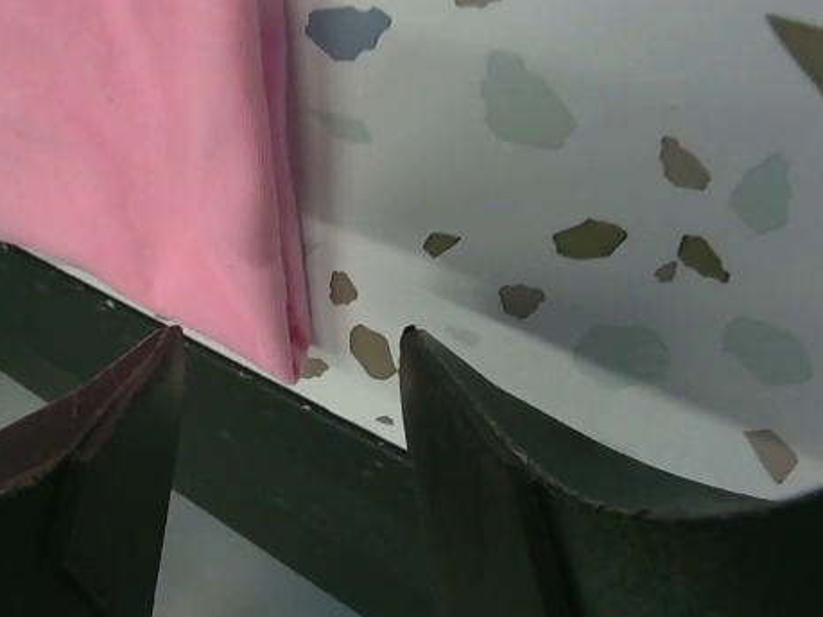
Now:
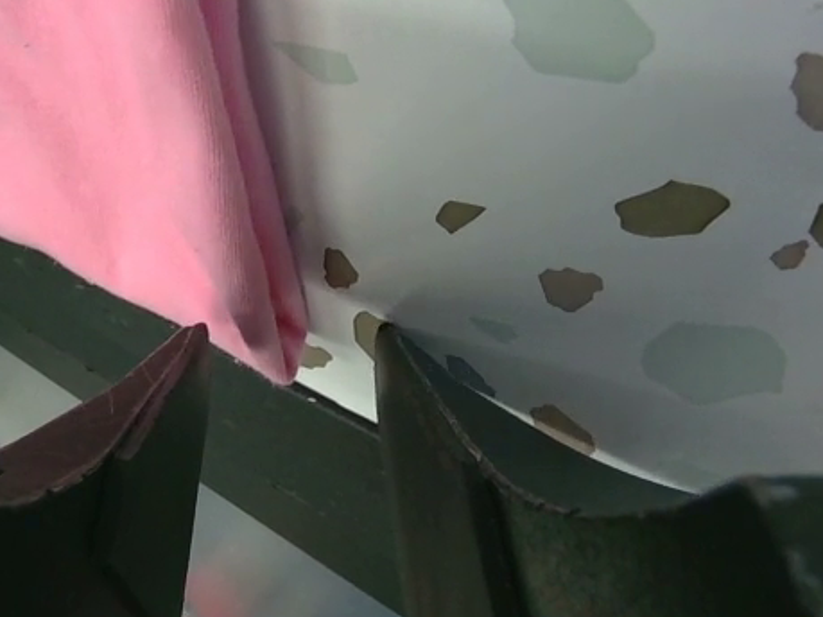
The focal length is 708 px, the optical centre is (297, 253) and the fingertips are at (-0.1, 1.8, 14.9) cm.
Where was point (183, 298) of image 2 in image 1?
[210, 311]
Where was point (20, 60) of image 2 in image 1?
[101, 110]
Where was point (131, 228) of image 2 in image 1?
[174, 250]
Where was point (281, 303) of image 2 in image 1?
[294, 316]
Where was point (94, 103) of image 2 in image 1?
[161, 147]
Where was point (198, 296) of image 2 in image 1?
[223, 310]
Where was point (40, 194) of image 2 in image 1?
[92, 219]
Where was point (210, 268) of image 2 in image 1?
[239, 283]
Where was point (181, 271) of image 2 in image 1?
[211, 287]
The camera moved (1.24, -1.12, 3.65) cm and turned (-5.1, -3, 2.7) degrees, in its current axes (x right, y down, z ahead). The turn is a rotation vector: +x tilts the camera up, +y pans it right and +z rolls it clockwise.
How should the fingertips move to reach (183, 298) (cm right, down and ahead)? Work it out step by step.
Match in image 1: (210, 311)
Lens distortion: small
Without the rotation = (210, 311) rotated by (5.1, 3, -2.7) degrees = (249, 251)
Shift in x = 249 - 183 = 66 px
Pixels from centre = 249 - 297 = -48 px
Depth = (focal length * move right - pixels from centre * move ahead) / shift = (708 * 1.24 - (-48) * 3.65) / 66 = (877.92 - (-175.2)) / 66 = 1053.12 / 66 = 16.0 cm
Right of the camera = (x - centre x) * depth / focal length = (183 - 297) * 16.0 / 708 = -2.6 cm
Down from the camera = (y - centre y) * depth / focal length = (298 - 253) * 16.0 / 708 = 1.0 cm
Offset = (right, down, depth) - fingertips = (-2.6, 1.0, 16.0) - (-0.1, 1.8, 14.9) = (-2.5, -0.8, 1.1) cm
Between the fingers? maybe
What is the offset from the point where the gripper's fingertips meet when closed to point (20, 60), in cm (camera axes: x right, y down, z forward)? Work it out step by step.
Match in image 1: (101, 110)
Lens distortion: small
Without the rotation = (101, 110) rotated by (5.1, 3, -2.7) degrees = (129, 54)
Shift in x = 129 - 20 = 109 px
Pixels from centre = 129 - 297 = -168 px
Depth = (focal length * move right - pixels from centre * move ahead) / shift = (708 * 1.24 - (-168) * 3.65) / 109 = (877.92 - (-613.2)) / 109 = 1491.12 / 109 = 13.7 cm
Right of the camera = (x - centre x) * depth / focal length = (20 - 297) * 13.7 / 708 = -5.4 cm
Down from the camera = (y - centre y) * depth / focal length = (60 - 253) * 13.7 / 708 = -3.7 cm
Offset = (right, down, depth) - fingertips = (-5.4, -3.7, 13.7) - (-0.1, 1.8, 14.9) = (-5.3, -5.5, -1.2) cm
Between the fingers? no
